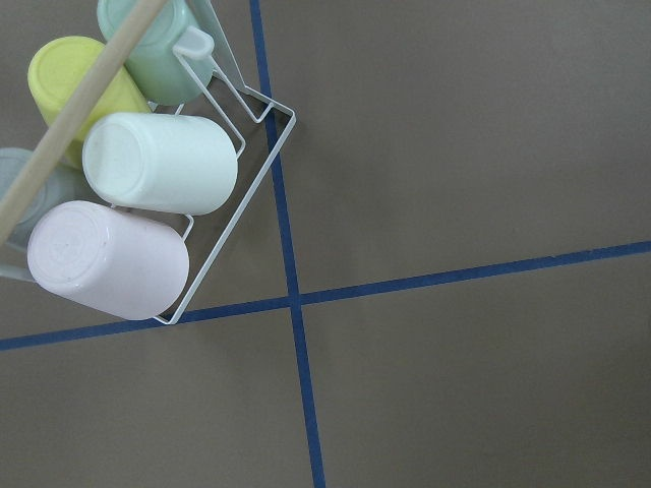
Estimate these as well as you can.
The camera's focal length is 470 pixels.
**the depth at the spot at <293, 444> (millimetres)? Return JSON.**
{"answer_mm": 405}

**What distance separates the spot at <133, 337> from the camera (millimetres)? Return JSON.**
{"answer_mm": 426}

**Estimate the true distance between the spot at <497, 374> and the spot at <293, 444>. Give it in millimetres. Return JSON.**
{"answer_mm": 185}

**How far off is the spot at <560, 123> from whoever took this picture (millimetres)? Return JSON.**
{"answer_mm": 440}

**Looking at this photo, would you say the spot at <194, 64> is nearer to the camera than the spot at <578, 260>? Return JSON.**
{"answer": true}

